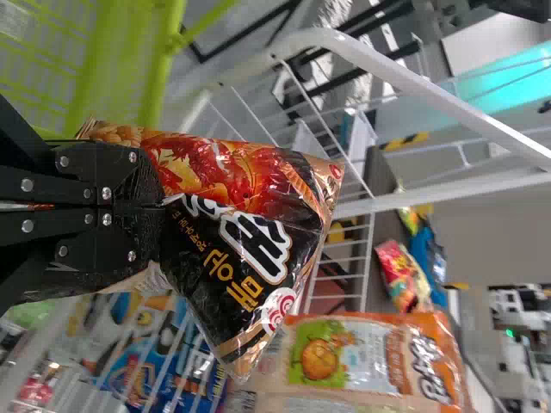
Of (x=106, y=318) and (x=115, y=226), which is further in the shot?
(x=106, y=318)

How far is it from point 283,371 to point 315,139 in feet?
7.468

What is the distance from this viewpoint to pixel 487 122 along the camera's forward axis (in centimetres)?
33.5

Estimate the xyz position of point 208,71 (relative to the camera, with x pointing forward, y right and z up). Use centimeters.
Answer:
(181.8, -37.9, 71.6)

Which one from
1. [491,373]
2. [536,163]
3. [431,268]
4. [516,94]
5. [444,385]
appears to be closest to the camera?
[444,385]

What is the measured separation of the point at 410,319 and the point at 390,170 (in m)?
1.273

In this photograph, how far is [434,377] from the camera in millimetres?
275

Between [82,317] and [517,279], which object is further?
[517,279]

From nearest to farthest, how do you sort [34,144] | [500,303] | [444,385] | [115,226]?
1. [34,144]
2. [115,226]
3. [444,385]
4. [500,303]

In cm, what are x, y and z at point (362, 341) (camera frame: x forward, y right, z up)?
(30.0, 7.3, -12.2)

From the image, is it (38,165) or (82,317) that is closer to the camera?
(38,165)

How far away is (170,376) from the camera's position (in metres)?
0.367

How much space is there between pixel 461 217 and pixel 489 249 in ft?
1.002

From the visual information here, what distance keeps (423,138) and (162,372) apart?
2.122 metres

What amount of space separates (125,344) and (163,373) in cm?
6.4

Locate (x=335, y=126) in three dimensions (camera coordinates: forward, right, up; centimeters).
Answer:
(292.7, 48.2, 67.2)

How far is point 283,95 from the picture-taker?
2.338 meters

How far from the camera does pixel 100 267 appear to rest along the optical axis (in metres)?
0.129

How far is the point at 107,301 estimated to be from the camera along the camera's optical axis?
1.409 feet

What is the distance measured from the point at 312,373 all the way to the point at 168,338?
7.43 inches

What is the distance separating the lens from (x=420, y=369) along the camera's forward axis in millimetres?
278

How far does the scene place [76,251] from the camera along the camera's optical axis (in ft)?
0.381

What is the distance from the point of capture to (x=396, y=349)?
292mm
